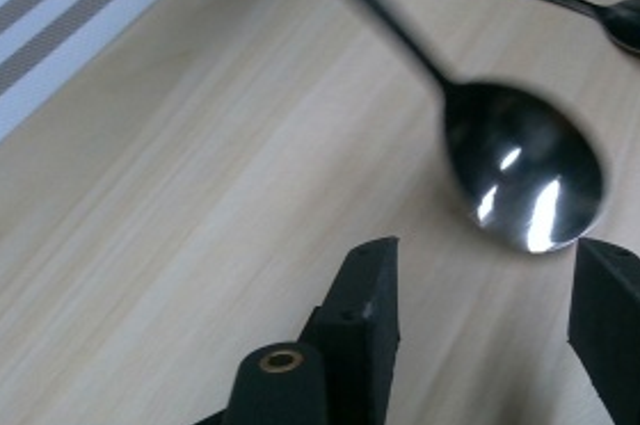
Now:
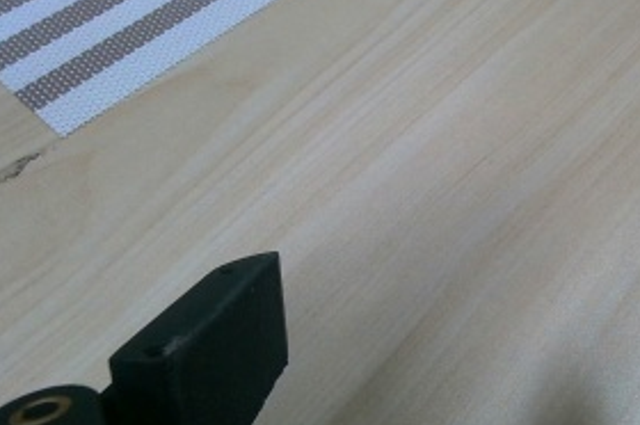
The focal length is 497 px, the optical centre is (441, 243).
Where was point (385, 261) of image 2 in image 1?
[162, 412]
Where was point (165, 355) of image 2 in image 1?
on the gripper
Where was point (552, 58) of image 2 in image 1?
[338, 122]
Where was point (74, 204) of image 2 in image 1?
out of view
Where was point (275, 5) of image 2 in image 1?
[24, 127]
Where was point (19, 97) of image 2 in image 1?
out of view
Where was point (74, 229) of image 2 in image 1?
out of view
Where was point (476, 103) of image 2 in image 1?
[257, 196]
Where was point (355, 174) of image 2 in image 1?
[124, 314]
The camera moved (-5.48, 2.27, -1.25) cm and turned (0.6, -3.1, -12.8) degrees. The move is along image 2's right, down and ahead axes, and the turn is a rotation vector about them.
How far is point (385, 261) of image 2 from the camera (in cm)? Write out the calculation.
In image 1: (162, 412)
Lens distortion: small
Without the rotation = (162, 412) rotated by (-0.6, 3.1, 12.8) degrees = (166, 351)
Parallax in x = 166 - 385 = -219 px
Pixels from centre = 166 - 441 = -275 px
Depth = (focal length * move right - pixels from centre * move ahead) / parallax = (497 * (-5.48) - (-275) * (-1.25)) / (-219) = (-2723.56 - 343.75) / (-219) = -3067.31 / (-219) = 14.0 cm
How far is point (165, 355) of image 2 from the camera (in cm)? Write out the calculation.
In image 1: it moves with the camera, so can't triangulate
Depth: about 6.1 cm
